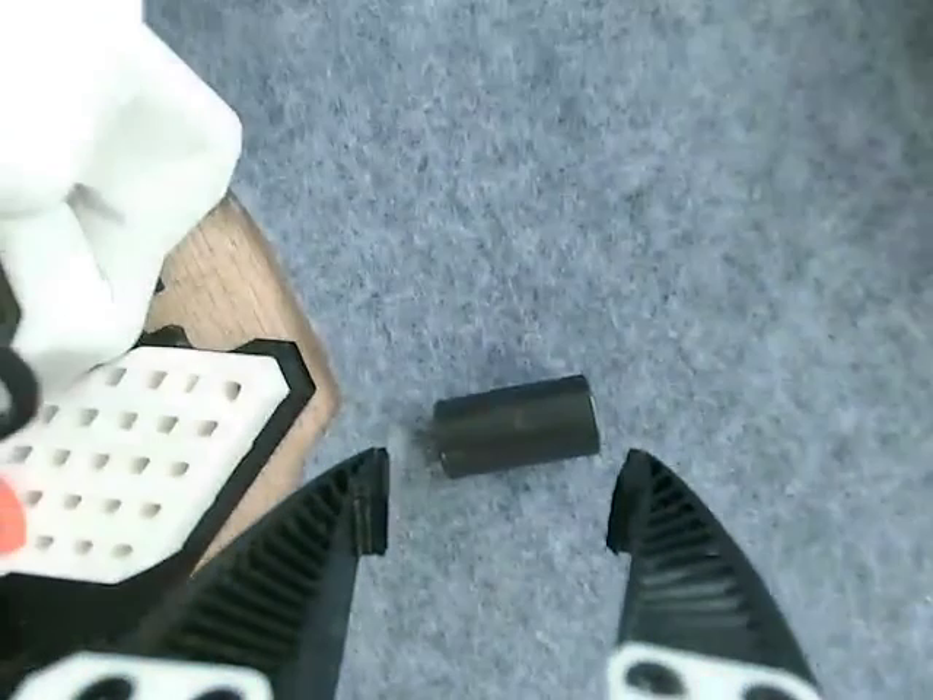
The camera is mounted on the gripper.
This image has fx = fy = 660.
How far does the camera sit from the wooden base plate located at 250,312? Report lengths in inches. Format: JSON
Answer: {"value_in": 6.3}
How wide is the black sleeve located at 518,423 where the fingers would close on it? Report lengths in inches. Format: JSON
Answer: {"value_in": 0.7}
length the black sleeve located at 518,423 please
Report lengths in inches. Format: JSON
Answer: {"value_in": 1.3}
